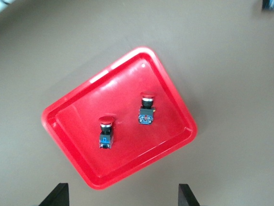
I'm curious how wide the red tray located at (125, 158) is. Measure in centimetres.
33.1 cm, roughly.

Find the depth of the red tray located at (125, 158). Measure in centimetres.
Around 51.1 cm.

